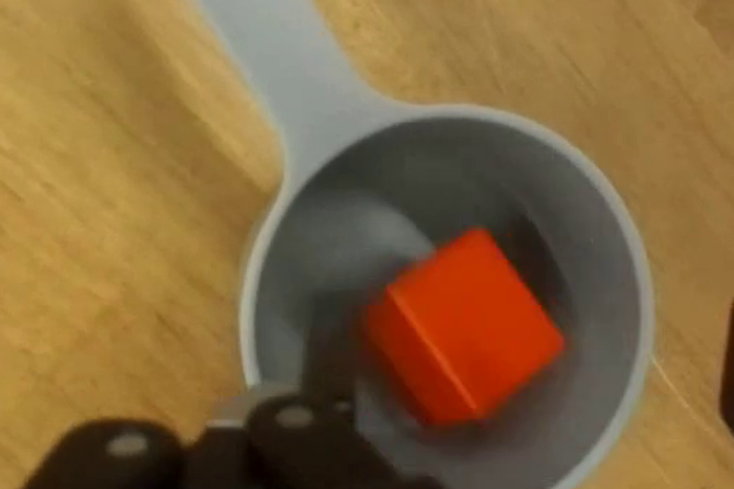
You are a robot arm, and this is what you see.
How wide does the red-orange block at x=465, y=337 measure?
3.8 centimetres
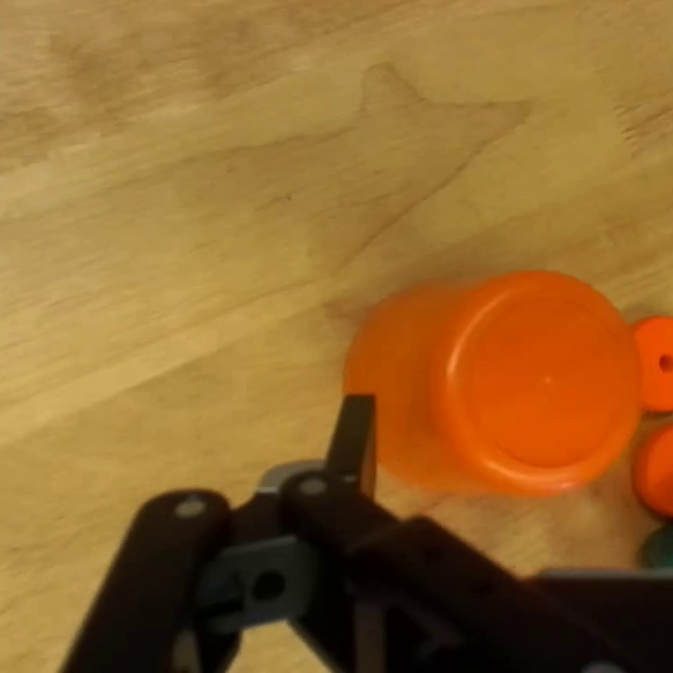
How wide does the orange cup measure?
5.3 centimetres
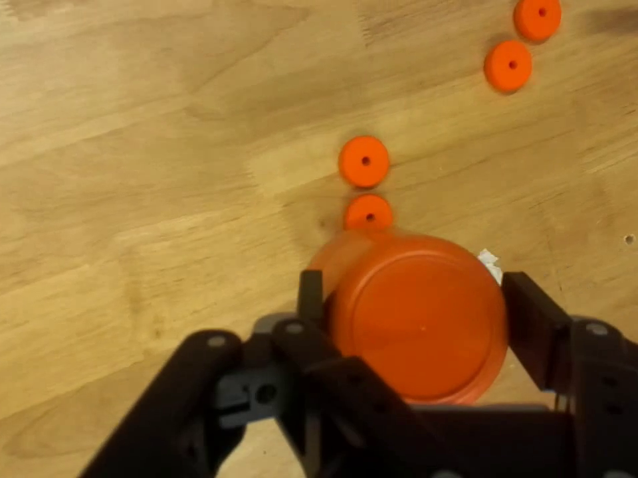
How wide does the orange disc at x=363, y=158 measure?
3.7 centimetres
